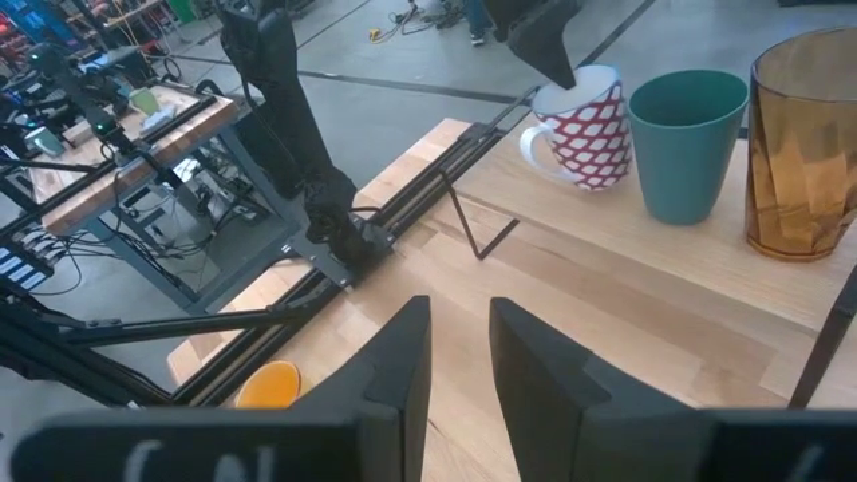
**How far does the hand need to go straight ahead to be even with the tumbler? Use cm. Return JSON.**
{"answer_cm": 18.5}

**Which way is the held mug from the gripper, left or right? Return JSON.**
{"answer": "right"}

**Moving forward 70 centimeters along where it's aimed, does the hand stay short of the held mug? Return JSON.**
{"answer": false}

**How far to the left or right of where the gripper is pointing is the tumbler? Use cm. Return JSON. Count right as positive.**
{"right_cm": 23.0}

